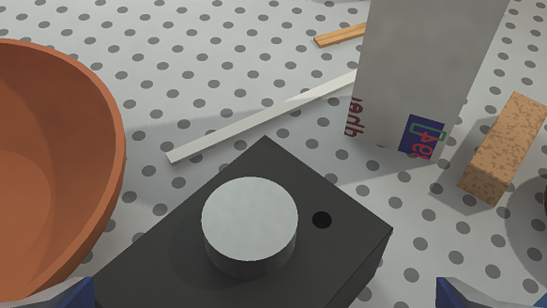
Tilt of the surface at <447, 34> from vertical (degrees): 0
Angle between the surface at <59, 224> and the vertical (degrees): 66
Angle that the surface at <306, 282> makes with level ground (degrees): 0
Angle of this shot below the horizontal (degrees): 53
